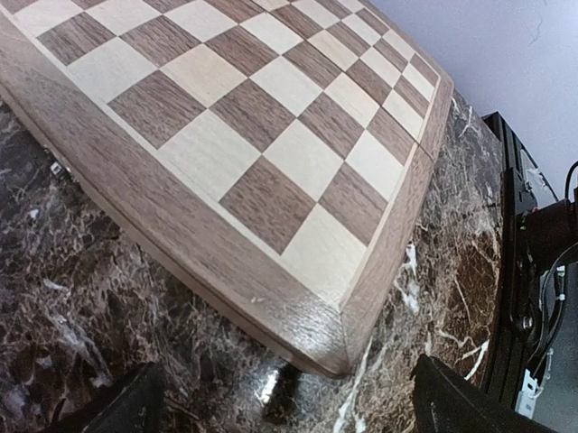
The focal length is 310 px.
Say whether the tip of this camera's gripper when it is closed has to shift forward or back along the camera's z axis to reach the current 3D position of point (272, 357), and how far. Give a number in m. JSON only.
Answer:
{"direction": "forward", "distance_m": 0.033}

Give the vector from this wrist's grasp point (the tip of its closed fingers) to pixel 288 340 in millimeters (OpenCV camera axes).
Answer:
(0, -11, 10)

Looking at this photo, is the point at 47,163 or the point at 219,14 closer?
the point at 47,163

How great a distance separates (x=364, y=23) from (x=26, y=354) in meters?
0.316

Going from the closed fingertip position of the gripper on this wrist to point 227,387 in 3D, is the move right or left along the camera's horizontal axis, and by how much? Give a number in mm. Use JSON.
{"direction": "left", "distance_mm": 25}

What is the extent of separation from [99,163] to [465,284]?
0.233 meters

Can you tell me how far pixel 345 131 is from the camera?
0.155 meters

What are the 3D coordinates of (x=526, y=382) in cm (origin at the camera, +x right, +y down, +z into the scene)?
(23.7, 15.9, 20.4)

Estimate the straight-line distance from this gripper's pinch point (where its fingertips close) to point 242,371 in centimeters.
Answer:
3.3

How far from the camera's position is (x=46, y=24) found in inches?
3.86

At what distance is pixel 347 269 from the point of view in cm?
12.5

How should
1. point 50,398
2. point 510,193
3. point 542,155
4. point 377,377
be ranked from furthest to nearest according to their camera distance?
point 542,155, point 510,193, point 377,377, point 50,398

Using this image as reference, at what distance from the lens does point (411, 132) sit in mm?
185

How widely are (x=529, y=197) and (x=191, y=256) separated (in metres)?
0.389

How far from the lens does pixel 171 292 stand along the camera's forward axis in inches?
4.62

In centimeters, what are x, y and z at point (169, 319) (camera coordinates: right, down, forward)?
(-4.4, 4.0, 11.3)

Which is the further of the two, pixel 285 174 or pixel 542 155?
pixel 542 155

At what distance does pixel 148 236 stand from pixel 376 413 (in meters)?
0.140

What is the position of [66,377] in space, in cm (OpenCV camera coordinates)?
(-8.2, 6.1, 8.7)

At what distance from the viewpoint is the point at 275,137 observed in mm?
132

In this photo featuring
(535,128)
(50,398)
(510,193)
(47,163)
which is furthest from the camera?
(535,128)

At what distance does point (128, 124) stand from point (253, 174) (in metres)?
0.052

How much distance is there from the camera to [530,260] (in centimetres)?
22.8

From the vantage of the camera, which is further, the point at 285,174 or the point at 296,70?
the point at 296,70

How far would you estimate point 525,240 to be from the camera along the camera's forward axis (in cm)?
23.3

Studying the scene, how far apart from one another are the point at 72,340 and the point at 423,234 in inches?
7.96

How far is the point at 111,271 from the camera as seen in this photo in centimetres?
10.9
